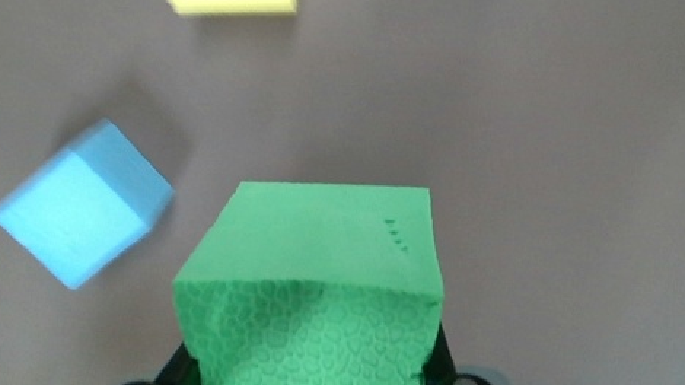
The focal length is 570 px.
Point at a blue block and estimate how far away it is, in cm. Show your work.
Position in the image: (80, 203)
Edges: (48, 162), (123, 251)
Size in pixels = √((123 - 48)² + (251 - 162)²) = 116 px
Physical size ≈ 6.4 cm
Depth = focal length × physical size / size in pixels = 570 × 6.4 / 116 = 31.4 cm
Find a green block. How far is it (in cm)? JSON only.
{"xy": [316, 340], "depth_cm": 12.2}
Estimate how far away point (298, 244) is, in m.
0.136
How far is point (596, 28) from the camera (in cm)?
35.3
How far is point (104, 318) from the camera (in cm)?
38.5
